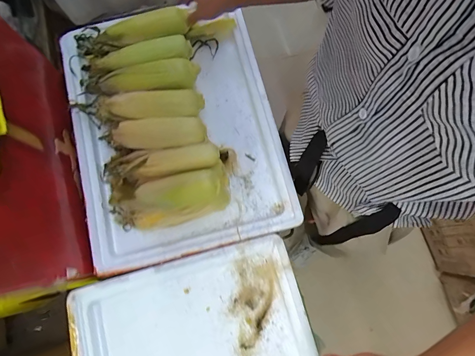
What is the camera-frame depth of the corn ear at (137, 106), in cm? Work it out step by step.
Opposite edges: (74, 107), (203, 98)
Real size parallel to the image plane: about 27.7 cm
Size in the image = sqrt((203 - 74)^2 + (107 - 98)^2) = 129 px
Focal length: about 300 px
Depth = focal length * real size / size in the image = 300 * 27.7 / 129 = 64.4 cm
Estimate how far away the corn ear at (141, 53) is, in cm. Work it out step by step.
Opposite edges: (91, 63), (191, 46)
Real size parallel to the image plane: about 22.5 cm
Size in the image = sqrt((191 - 91)^2 + (63 - 46)^2) = 101 px
Depth = focal length * real size / size in the image = 300 * 22.5 / 101 = 66.8 cm
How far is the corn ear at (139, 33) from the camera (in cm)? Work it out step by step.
Opposite edges: (77, 45), (188, 18)
Real size parallel to the image plane: about 26.4 cm
Size in the image = sqrt((188 - 77)^2 + (45 - 18)^2) = 114 px
Depth = focal length * real size / size in the image = 300 * 26.4 / 114 = 69.5 cm
